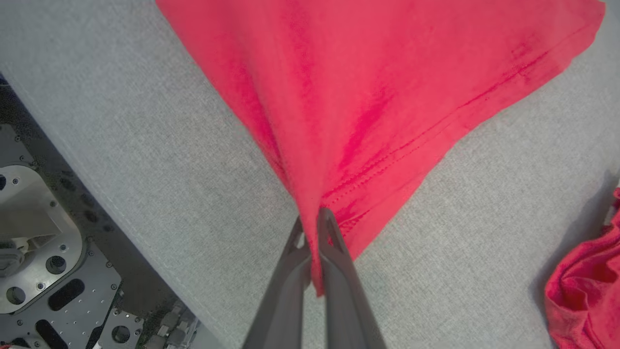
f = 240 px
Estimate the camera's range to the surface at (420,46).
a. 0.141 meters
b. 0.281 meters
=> a
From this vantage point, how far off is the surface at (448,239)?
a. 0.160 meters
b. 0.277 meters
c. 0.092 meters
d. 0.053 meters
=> a
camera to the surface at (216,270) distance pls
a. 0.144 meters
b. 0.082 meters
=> a
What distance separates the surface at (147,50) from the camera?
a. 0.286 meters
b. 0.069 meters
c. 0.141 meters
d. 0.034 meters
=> c
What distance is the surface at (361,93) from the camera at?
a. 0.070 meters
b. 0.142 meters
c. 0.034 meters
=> b
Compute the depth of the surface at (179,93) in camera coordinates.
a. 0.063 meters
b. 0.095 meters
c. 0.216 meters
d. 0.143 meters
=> d
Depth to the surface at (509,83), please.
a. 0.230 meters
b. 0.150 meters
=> b
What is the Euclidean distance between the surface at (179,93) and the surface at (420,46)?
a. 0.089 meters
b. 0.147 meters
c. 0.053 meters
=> b
